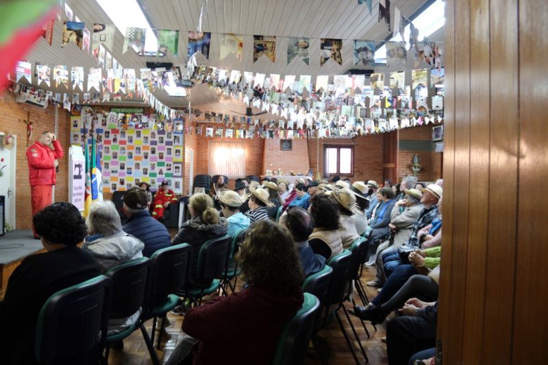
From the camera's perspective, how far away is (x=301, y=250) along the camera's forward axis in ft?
8.20

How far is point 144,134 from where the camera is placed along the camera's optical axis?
10.6m

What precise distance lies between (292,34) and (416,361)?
14.3 feet

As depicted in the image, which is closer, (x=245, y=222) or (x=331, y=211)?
(x=331, y=211)

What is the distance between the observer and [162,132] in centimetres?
1069

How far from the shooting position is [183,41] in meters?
5.23

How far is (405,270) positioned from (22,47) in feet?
11.0

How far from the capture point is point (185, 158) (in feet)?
36.1

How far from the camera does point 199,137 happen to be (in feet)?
45.8

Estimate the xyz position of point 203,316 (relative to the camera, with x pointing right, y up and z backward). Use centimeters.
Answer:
(-27, -52, -143)

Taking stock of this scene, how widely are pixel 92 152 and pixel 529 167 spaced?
7.66 m

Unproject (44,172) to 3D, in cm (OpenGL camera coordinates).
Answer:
(-362, 16, -584)

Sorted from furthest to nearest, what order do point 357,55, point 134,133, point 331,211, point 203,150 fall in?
1. point 203,150
2. point 134,133
3. point 357,55
4. point 331,211

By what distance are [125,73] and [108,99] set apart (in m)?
2.48

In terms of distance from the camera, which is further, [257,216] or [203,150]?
[203,150]

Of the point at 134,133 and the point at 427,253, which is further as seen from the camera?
the point at 134,133

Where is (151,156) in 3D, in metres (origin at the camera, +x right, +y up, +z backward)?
(-3.54, 0.75, -10.65)

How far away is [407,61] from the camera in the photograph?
5.86 metres

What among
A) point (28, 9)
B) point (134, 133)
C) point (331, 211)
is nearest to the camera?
point (28, 9)

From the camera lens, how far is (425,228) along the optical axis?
382cm

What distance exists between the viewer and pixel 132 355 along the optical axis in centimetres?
276

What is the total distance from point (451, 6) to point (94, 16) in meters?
4.43

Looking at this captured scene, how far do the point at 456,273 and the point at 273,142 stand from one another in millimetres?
13210
